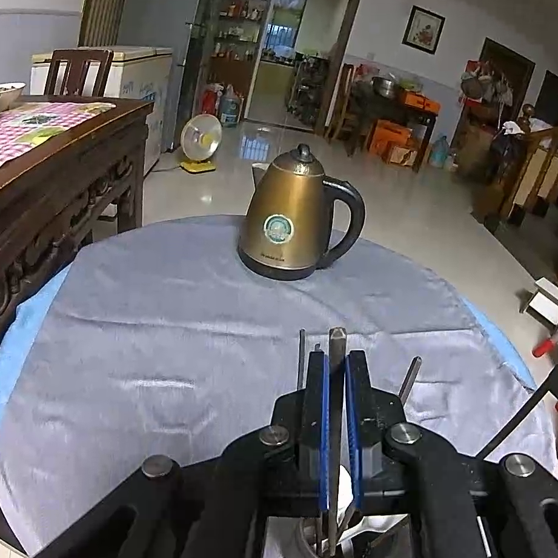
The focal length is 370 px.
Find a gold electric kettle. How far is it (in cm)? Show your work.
Location: (292, 220)
Edges: (247, 268), (329, 176)
Size in the image = sqrt((329 - 247)^2 + (268 - 176)^2) = 123 px
Real size ≈ 22.2 cm
Depth = focal length * real size / size in the image = 370 * 22.2 / 123 = 66.8 cm
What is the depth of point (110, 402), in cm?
36.6
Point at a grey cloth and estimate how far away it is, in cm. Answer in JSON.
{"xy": [162, 323], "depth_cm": 50.1}
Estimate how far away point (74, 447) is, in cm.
29.9
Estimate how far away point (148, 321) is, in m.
0.496
